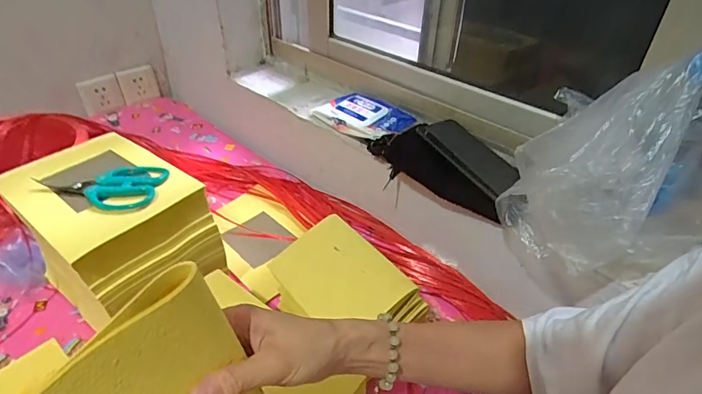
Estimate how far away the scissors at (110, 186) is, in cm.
51.6
